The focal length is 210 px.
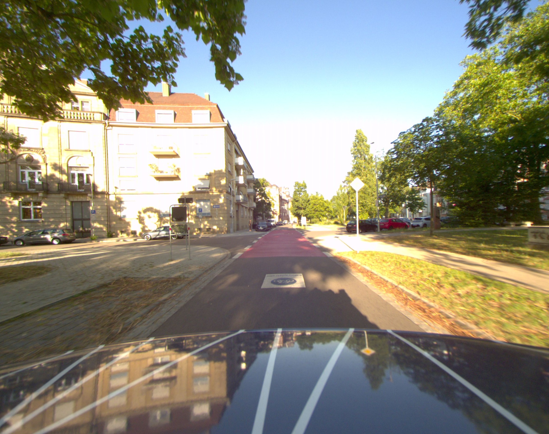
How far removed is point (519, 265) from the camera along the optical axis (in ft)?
18.3

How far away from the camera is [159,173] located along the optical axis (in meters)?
26.2

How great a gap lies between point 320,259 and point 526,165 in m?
22.0

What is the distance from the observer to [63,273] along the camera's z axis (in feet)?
23.2

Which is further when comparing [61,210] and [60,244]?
[61,210]

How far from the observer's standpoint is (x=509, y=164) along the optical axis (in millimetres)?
18317

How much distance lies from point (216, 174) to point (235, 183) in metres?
5.19

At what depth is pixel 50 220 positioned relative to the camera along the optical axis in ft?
81.6

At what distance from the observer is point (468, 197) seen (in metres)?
18.1

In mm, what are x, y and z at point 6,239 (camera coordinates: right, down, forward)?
(-25587, 2156, 20957)

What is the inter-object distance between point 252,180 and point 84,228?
2852 centimetres

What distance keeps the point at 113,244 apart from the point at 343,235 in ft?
66.2

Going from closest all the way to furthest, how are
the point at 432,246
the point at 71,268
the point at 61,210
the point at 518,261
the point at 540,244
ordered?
the point at 518,261, the point at 540,244, the point at 71,268, the point at 432,246, the point at 61,210

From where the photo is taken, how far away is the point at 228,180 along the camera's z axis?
29.1 metres

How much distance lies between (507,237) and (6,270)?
2147 centimetres

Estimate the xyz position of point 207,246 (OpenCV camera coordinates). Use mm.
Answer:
(-4676, 2041, 14909)

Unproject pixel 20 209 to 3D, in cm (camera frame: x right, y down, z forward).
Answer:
(-2811, -78, 2432)

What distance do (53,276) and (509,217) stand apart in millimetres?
29336

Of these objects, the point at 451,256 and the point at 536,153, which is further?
the point at 536,153

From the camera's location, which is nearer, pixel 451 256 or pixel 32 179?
pixel 451 256

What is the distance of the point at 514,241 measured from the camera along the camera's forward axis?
922cm

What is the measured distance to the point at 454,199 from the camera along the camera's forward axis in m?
19.0

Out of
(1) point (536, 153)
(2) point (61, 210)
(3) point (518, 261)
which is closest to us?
(3) point (518, 261)
